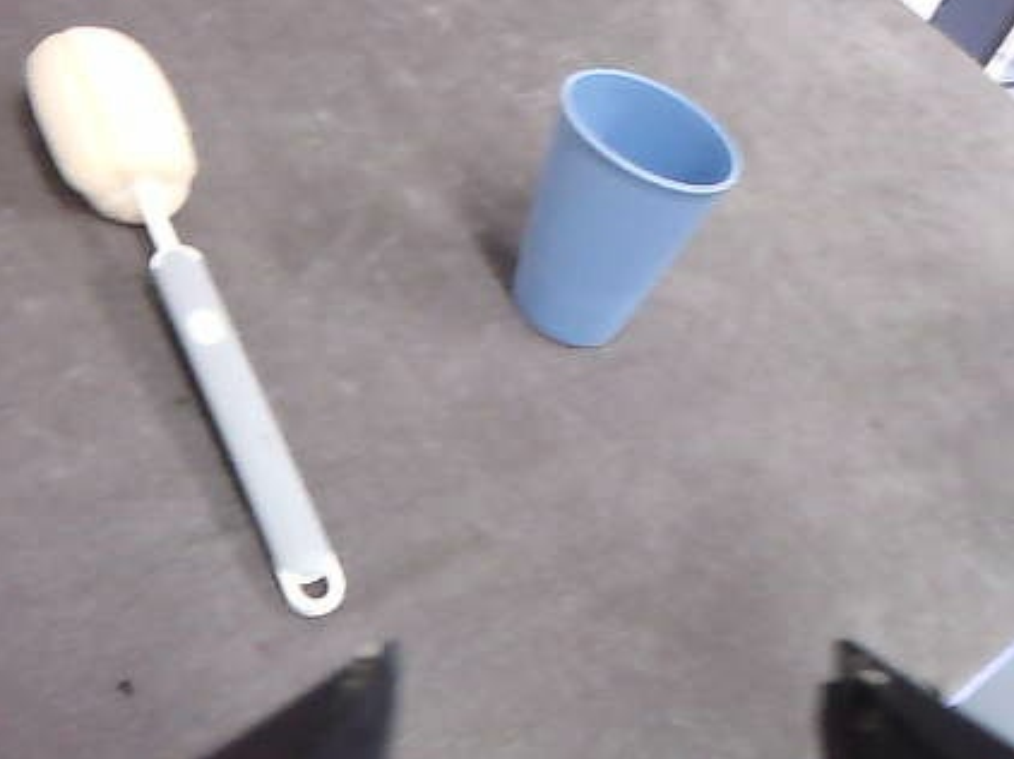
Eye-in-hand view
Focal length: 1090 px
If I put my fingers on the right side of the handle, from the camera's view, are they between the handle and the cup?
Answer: Yes
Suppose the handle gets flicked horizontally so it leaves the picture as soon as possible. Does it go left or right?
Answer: Left
